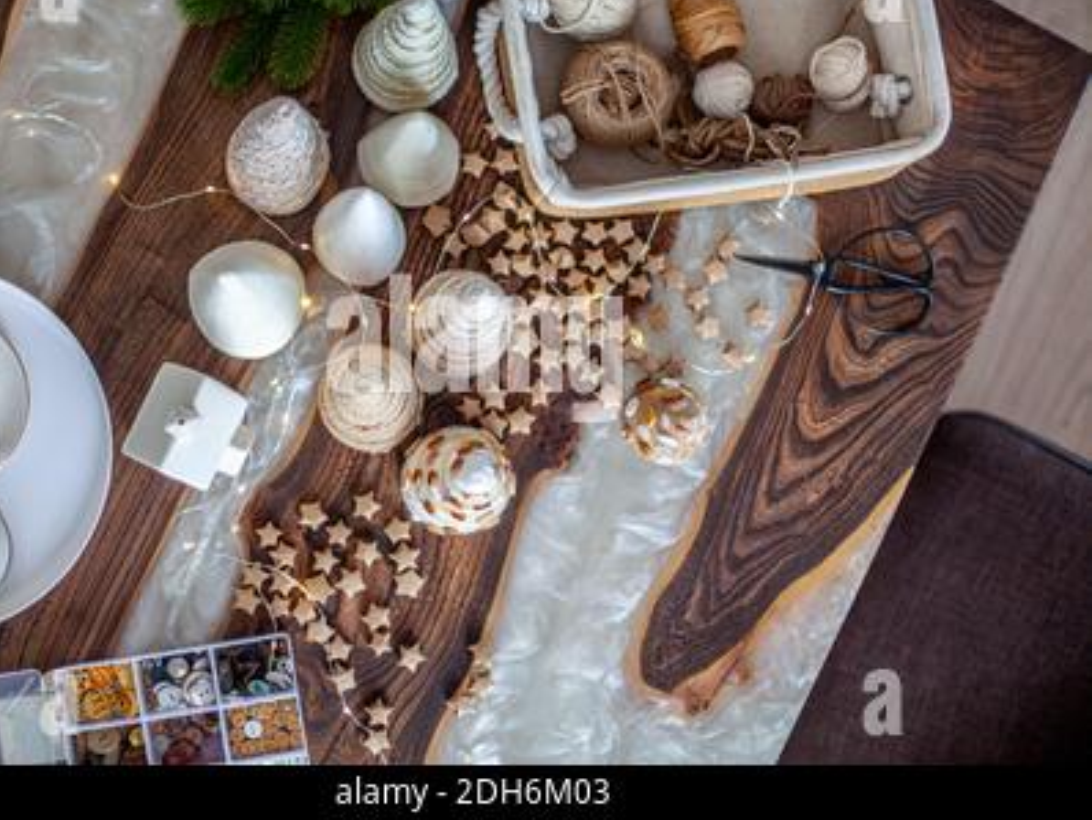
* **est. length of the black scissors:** 106 millimetres.
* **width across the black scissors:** 52 millimetres.
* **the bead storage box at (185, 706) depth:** 1002 millimetres.
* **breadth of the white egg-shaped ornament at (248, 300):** 60 millimetres.
